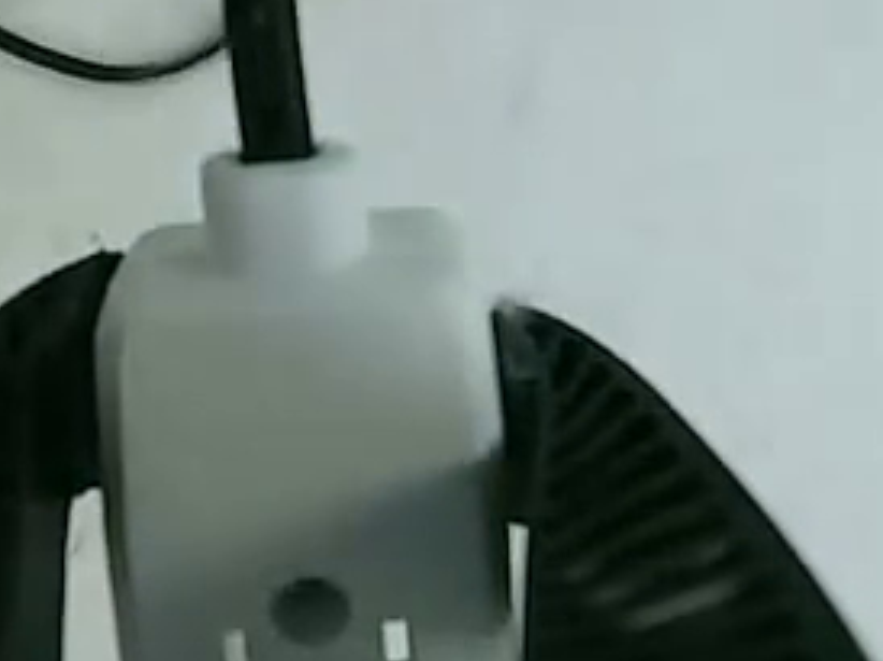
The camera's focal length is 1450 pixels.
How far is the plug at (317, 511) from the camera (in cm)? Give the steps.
Actual size ≈ 3.1 cm
Edge pixels: (109, 523), (495, 501)
Size in pixels = √((495 - 109)² + (523 - 501)²) = 387 px
Depth = focal length × actual size / size in pixels = 1450 × 3.1 / 387 = 11.6 cm
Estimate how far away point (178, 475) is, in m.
0.116
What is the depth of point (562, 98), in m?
0.304
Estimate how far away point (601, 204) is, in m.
0.302
